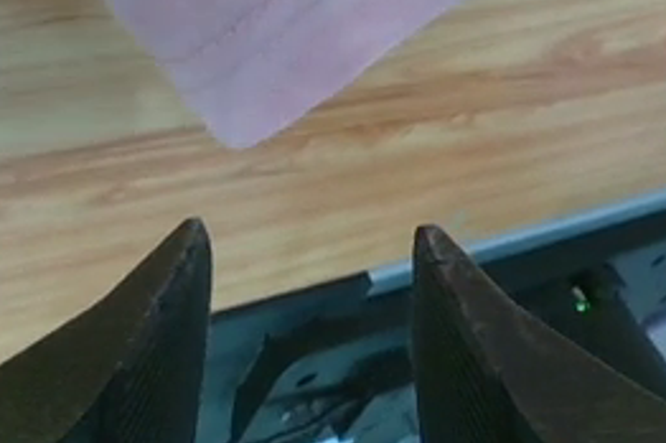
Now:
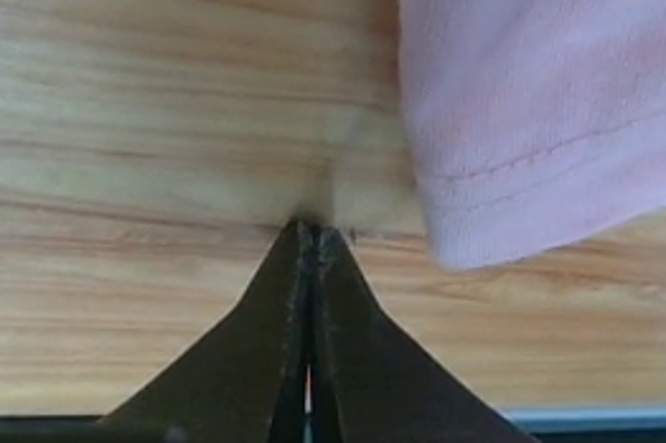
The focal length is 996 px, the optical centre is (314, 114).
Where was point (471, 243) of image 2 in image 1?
[234, 118]
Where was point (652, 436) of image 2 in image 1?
[536, 256]
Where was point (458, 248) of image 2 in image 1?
[226, 126]
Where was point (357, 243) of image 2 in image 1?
[150, 146]
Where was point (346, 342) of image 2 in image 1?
on the gripper
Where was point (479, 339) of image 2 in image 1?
[320, 208]
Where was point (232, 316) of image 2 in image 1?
on the gripper
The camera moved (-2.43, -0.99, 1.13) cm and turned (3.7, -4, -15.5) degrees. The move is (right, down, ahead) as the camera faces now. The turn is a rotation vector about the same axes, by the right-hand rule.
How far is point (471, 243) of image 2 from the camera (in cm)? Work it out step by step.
Match in image 1: (234, 118)
Lens distortion: small
Corrected for the turn = (234, 118) rotated by (-3.7, 4, 15.5) degrees = (296, 169)
Shift in x = 296 - 471 = -175 px
Pixels from centre = 296 - 314 = -18 px
Depth = (focal length * move right - pixels from centre * move ahead) / shift = (996 * (-2.43) - (-18) * 1.13) / (-175) = (-2420.28 - (-20.34)) / (-175) = -2399.94 / (-175) = 13.7 cm
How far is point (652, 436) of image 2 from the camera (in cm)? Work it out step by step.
Match in image 1: (536, 256)
Lens distortion: small
Corrected for the turn = (536, 256) rotated by (-3.7, 4, 15.5) degrees = (556, 390)
Shift in x = 556 - 652 = -96 px
Pixels from centre = 556 - 314 = 242 px
Depth = (focal length * move right - pixels from centre * move ahead) / shift = (996 * (-2.43) - 242 * 1.13) / (-96) = (-2420.28 - 273.46) / (-96) = -2693.74 / (-96) = 28.1 cm
